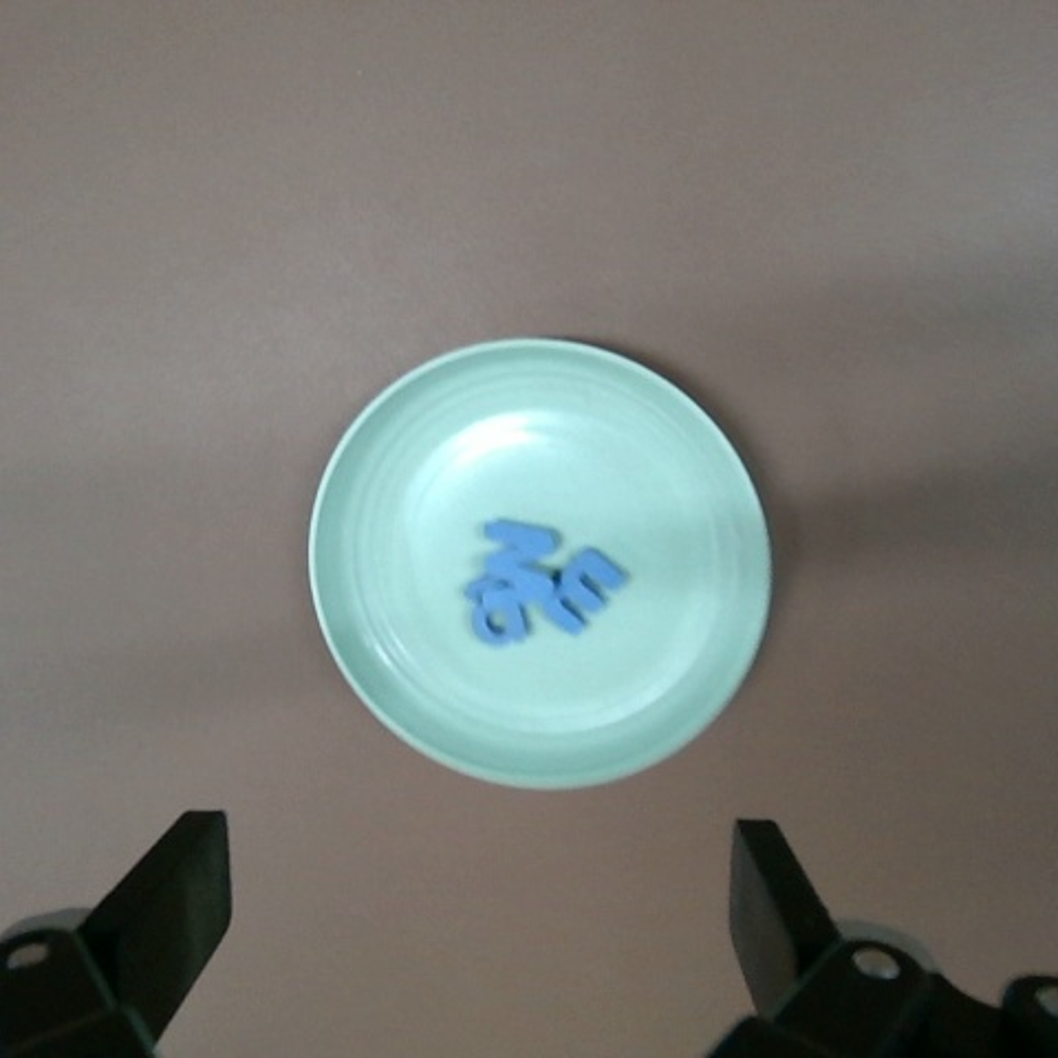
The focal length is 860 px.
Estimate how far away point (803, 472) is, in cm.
36.8
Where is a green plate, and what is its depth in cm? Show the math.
Location: (536, 430)
Opposite edges: (311, 563), (770, 563)
Size in pixels = 770 - 311 = 459 px
True size ≈ 19.9 cm
Depth = focal length × true size / size in pixels = 860 × 19.9 / 459 = 37.3 cm
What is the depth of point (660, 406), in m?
0.350
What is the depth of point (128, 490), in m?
0.411
